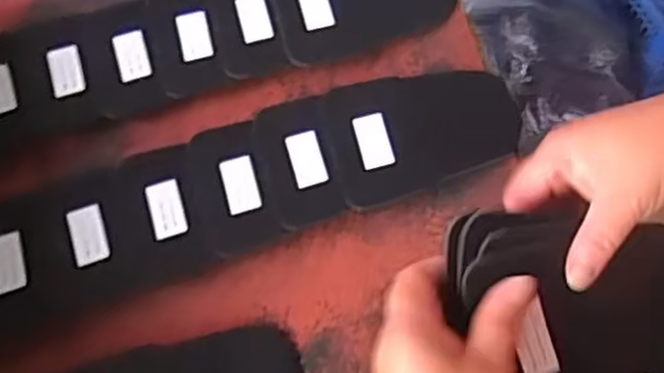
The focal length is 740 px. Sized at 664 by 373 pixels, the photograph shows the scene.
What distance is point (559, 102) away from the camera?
3.781 feet

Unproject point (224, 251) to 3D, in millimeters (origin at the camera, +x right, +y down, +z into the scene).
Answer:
(-73, 44, 527)

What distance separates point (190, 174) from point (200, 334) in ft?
0.36

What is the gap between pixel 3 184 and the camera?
0.56m

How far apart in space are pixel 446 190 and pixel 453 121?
5.1 cm

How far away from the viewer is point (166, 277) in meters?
0.53

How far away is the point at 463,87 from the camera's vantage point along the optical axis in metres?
0.54

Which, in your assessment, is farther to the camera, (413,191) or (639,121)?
(413,191)

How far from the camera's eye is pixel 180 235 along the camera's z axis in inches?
20.97

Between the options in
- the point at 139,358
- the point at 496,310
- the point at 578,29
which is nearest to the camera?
the point at 496,310

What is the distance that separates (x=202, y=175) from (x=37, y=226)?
0.12 m

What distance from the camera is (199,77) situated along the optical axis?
22.08 inches

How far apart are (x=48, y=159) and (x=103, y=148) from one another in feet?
0.13

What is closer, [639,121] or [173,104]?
[639,121]

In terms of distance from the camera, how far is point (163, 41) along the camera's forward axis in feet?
1.88

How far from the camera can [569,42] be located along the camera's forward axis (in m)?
1.13

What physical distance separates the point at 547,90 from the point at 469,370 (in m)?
0.89

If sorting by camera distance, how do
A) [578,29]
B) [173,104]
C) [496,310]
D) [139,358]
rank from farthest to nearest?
[578,29], [173,104], [139,358], [496,310]

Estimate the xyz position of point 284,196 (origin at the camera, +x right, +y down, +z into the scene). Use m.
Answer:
(-0.033, 0.007, 0.530)

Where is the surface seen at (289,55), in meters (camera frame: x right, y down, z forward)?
(-0.031, -0.098, 0.555)

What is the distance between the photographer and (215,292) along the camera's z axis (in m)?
0.52

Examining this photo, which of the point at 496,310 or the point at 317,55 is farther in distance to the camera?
the point at 317,55

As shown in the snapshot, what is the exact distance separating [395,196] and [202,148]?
0.14m
